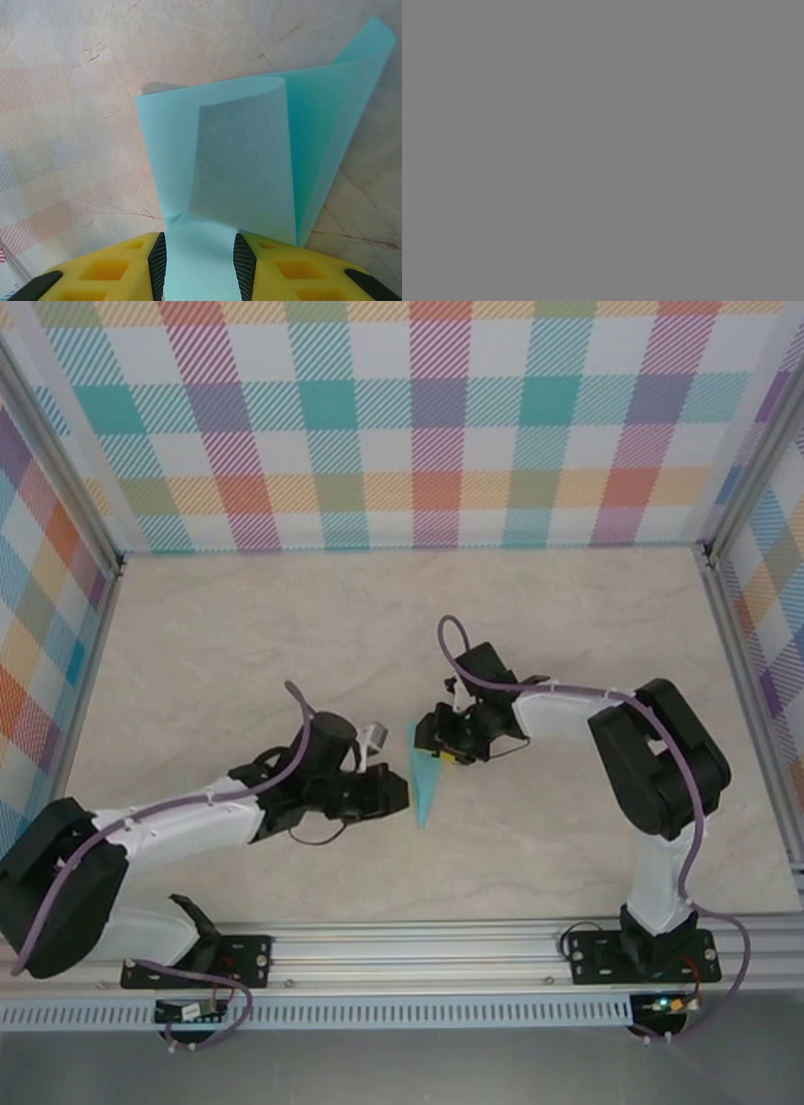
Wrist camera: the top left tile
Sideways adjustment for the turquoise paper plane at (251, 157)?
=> 15 mm right
